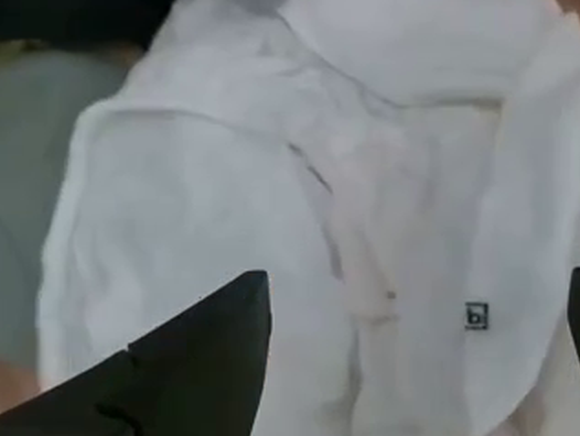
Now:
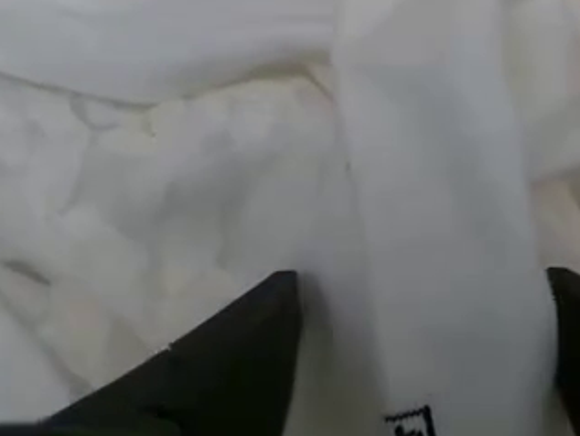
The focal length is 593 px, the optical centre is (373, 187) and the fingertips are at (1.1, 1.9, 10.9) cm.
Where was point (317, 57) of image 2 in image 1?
[503, 102]
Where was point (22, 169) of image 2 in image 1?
[329, 121]
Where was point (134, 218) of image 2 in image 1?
[376, 174]
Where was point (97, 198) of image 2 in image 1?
[361, 156]
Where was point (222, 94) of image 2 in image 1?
[447, 110]
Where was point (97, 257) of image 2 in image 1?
[353, 190]
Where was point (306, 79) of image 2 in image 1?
[496, 114]
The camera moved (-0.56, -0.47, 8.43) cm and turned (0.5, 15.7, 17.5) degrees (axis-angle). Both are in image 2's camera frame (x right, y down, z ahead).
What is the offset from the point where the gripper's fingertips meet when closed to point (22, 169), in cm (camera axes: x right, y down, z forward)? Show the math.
Match in image 1: (329, 121)
Lens distortion: small
Corrected for the turn = (329, 121) rotated by (-0.5, -15.7, -17.5) degrees = (142, 165)
Shift in x = 142 - 22 = 120 px
Pixels from centre = 142 - 373 = -231 px
Depth = (focal length × move right - pixels from centre × move ahead) / shift = (593 × (-0.56) - (-231) × 8.43) / 120 = (-332.08 - (-1947.33)) / 120 = 1615.25 / 120 = 13.5 cm
Right of the camera = (x - centre x) × depth / focal length = (22 - 373) × 13.5 / 593 = -8.0 cm
Down from the camera = (y - centre y) × depth / focal length = (169 - 187) × 13.5 / 593 = -0.4 cm
Offset = (right, down, depth) - fingertips = (-8.0, -0.4, 13.5) - (1.1, 1.9, 10.9) = (-9.1, -2.3, 2.6) cm
If I closed now, would that point be between the fingertips? no
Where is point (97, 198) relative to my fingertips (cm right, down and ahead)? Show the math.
Match in image 1: (361, 156)
Lens distortion: small
Corrected for the turn = (361, 156) rotated by (-0.5, -15.7, -17.5) degrees = (187, 191)
Shift in x = 187 - 97 = 90 px
Pixels from centre = 187 - 373 = -186 px
Depth = (focal length × move right - pixels from centre × move ahead) / shift = (593 × (-0.56) - (-186) × 8.43) / 90 = (-332.08 - (-1567.98)) / 90 = 1235.9 / 90 = 13.7 cm
Right of the camera = (x - centre x) × depth / focal length = (97 - 373) × 13.7 / 593 = -6.4 cm
Down from the camera = (y - centre y) × depth / focal length = (198 - 187) × 13.7 / 593 = 0.3 cm
Offset = (right, down, depth) - fingertips = (-6.4, 0.3, 13.7) - (1.1, 1.9, 10.9) = (-7.5, -1.6, 2.8) cm
If I closed now, would that point be between the fingertips? no
